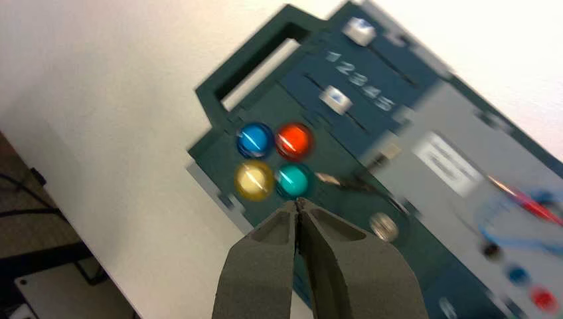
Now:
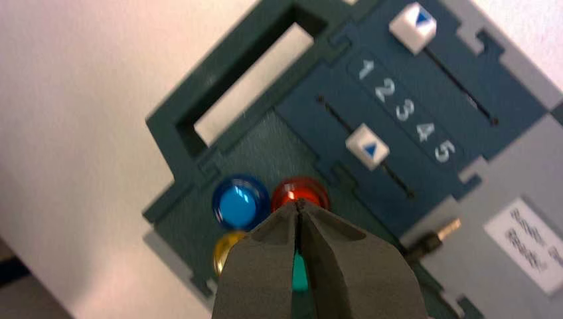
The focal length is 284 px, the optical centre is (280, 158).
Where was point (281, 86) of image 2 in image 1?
[283, 68]
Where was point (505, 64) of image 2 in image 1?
[417, 53]
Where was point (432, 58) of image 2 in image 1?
[373, 51]
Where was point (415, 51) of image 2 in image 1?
[364, 46]
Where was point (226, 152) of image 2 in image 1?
[247, 108]
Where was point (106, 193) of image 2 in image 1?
[146, 168]
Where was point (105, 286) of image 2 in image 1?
[136, 245]
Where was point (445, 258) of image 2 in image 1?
[392, 173]
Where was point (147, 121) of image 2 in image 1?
[195, 90]
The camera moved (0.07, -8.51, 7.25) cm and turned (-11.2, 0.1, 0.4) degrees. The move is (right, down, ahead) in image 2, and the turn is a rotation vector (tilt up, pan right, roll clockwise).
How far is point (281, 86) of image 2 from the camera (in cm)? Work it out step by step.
Match in image 1: (283, 68)
Lens distortion: small
Without the rotation = (283, 68) rotated by (11.2, -0.1, -0.4) degrees = (282, 2)
Parallax in y = 2 - 86 = -84 px
Pixels from centre = 2 - 158 = -156 px
Depth = (focal length × move down - pixels from centre × move ahead) / parallax = (284 × (-8.51) - (-156) × 7.25) / (-84) = (-2416.84 - (-1131)) / (-84) = -1285.84 / (-84) = 15.3 cm
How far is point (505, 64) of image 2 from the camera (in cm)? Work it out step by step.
Match in image 1: (417, 53)
Lens distortion: small
Without the rotation = (417, 53) rotated by (11.2, -0.1, -0.4) degrees = (429, -17)
Parallax in y = -17 - 64 = -81 px
Pixels from centre = -17 - 158 = -175 px
Depth = (focal length × move down - pixels from centre × move ahead) / parallax = (284 × (-8.51) - (-175) × 7.25) / (-81) = (-2416.84 - (-1268.75)) / (-81) = -1148.09 / (-81) = 14.2 cm
